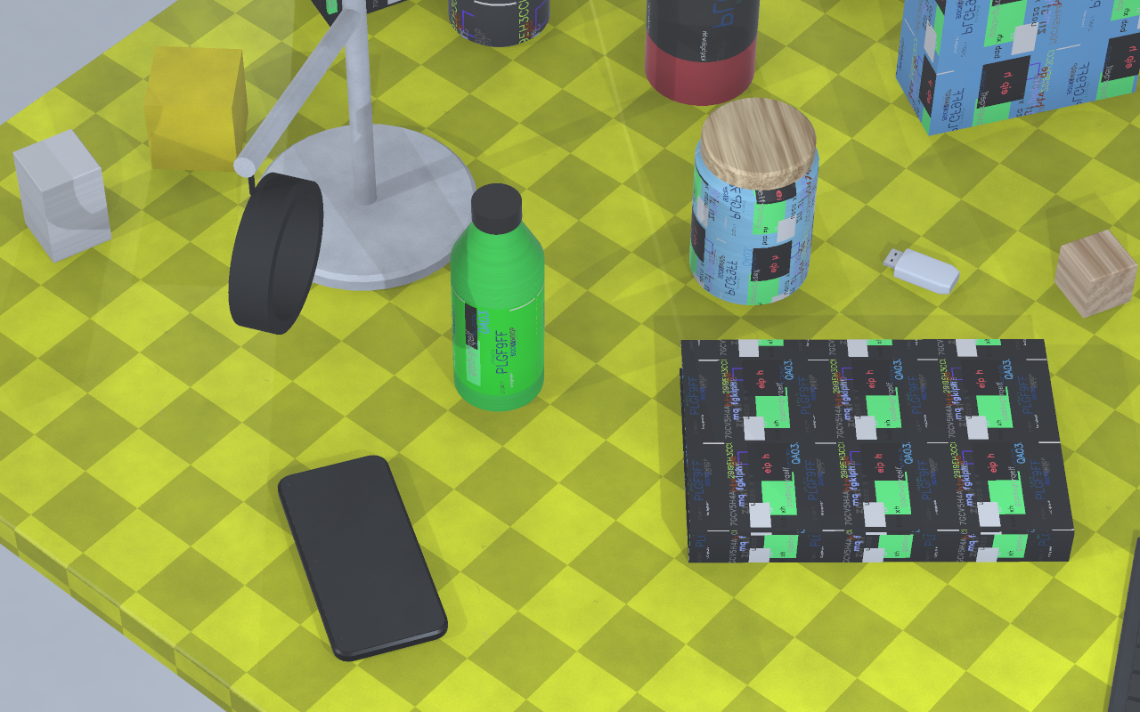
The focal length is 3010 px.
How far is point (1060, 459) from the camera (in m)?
1.805
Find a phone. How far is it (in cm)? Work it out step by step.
Pixel: (362, 558)
Edge pixels: (307, 576), (416, 538)
Size in the image = √((416 - 307)² + (576 - 538)²) = 115 px
Real size ≈ 6.8 cm
Distance = focal length · real size / size in the image = 3010 · 6.8 / 115 = 178.0 cm
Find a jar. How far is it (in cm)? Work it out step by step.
Pixel: (753, 201)
Edge pixels: (748, 305), (760, 98)
Size in the image = √((760 - 748)² + (305 - 98)²) = 207 px
Real size ≈ 13.3 cm
Distance = focal length · real size / size in the image = 3010 · 13.3 / 207 = 193.4 cm
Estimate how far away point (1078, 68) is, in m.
2.027
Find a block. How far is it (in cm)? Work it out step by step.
Pixel: (196, 109)
Edge pixels: (193, 169), (198, 47)
Size in the image = √((198 - 193)² + (169 - 47)²) = 122 px
Real size ≈ 8.1 cm
Distance = focal length · real size / size in the image = 3010 · 8.1 / 122 = 199.8 cm
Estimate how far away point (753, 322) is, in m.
1.915
